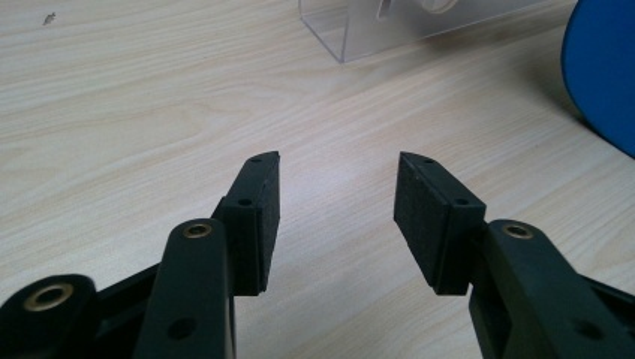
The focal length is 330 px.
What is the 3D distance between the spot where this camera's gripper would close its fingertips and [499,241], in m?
0.053

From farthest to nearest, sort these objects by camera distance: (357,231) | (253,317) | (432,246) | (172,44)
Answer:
(172,44)
(357,231)
(253,317)
(432,246)

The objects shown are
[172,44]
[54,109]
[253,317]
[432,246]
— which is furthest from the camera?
[172,44]

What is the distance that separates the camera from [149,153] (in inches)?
7.00

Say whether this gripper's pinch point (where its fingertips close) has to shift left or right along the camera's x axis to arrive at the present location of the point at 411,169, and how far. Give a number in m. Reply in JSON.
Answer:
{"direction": "right", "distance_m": 0.018}

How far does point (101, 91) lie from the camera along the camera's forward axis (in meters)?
0.200

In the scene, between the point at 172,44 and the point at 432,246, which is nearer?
the point at 432,246

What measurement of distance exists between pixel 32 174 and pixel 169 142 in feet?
0.223

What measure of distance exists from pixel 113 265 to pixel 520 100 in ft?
0.863

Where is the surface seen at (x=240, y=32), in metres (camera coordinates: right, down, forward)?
(-0.058, -0.111, 0.243)

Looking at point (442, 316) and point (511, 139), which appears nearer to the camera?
point (442, 316)

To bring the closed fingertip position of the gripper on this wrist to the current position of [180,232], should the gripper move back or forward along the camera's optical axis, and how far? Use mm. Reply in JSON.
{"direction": "back", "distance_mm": 39}

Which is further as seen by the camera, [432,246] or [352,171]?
[352,171]

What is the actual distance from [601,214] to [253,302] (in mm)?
191

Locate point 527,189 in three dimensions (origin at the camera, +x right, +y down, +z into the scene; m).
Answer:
(0.120, 0.005, 0.184)

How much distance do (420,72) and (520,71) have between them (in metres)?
0.080

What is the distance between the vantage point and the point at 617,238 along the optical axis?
17.1cm

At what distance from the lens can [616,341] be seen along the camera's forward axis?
4.6 centimetres

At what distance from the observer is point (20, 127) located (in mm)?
180

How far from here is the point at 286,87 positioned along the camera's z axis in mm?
214

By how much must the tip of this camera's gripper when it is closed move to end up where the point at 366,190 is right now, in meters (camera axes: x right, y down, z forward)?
(0.016, 0.004, 0.064)

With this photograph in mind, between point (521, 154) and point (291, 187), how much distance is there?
143mm

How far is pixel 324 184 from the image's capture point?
0.574ft

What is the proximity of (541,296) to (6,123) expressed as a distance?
25.3cm

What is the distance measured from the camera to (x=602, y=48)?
18.8cm

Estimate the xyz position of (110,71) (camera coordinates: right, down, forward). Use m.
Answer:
(-0.136, -0.071, 0.211)

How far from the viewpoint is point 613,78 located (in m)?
0.192
